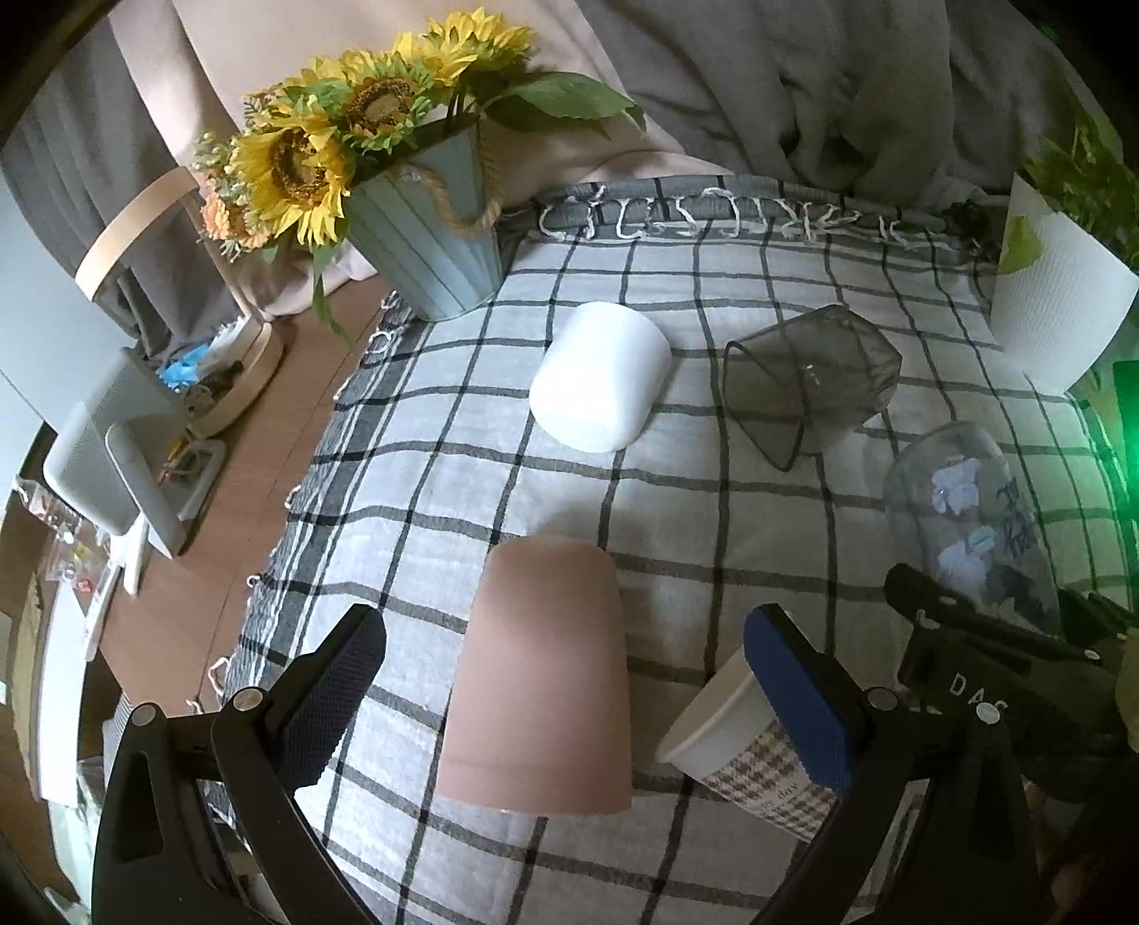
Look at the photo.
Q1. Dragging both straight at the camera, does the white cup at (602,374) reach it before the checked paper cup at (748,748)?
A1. no

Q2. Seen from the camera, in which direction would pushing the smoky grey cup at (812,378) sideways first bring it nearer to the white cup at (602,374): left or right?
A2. left

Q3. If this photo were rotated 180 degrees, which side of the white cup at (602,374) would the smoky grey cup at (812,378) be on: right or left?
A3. left

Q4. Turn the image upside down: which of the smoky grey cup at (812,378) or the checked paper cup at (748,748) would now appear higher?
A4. the checked paper cup

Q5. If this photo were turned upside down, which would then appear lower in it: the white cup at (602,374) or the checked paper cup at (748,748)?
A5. the white cup

